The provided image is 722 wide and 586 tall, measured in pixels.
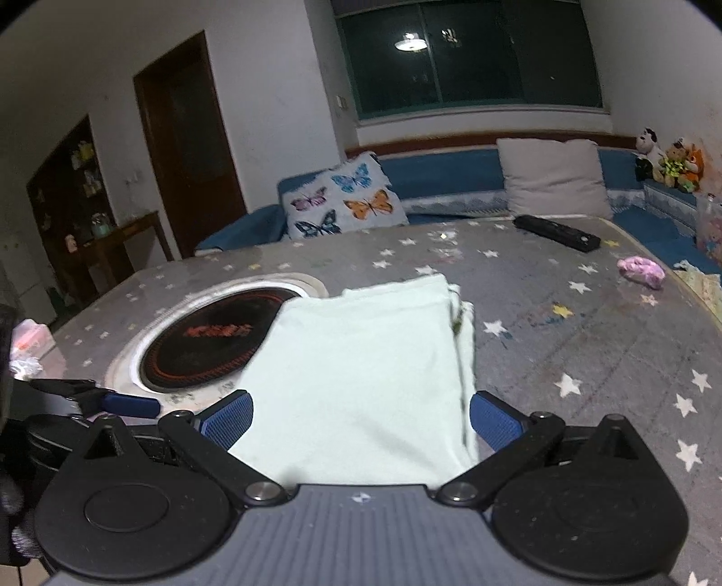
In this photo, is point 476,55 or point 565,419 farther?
point 476,55

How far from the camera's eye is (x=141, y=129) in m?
2.111

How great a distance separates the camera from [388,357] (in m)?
0.240

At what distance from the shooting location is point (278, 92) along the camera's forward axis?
1797mm

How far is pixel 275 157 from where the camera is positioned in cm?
204.3

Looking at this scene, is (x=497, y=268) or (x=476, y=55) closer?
(x=497, y=268)

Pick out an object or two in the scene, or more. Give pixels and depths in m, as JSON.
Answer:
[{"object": "black remote", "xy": [557, 232], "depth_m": 0.424}, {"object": "pink scrunchie", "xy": [640, 271], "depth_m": 0.279}]

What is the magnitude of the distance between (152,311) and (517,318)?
565mm

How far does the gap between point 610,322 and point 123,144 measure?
349.0 cm

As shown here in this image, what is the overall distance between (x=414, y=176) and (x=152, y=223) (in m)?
2.268

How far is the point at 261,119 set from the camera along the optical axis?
6.294ft

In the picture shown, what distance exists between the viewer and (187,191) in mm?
2449

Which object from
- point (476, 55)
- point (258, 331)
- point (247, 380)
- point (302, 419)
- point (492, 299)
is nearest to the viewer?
point (302, 419)

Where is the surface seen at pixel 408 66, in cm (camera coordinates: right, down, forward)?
(37.1, -194.3, 211.4)

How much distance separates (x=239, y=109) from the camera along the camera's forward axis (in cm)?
189.8

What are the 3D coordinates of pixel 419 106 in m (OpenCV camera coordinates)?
(0.463, -1.625, 2.261)

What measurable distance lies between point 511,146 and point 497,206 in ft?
1.169

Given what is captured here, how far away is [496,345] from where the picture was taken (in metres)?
0.264
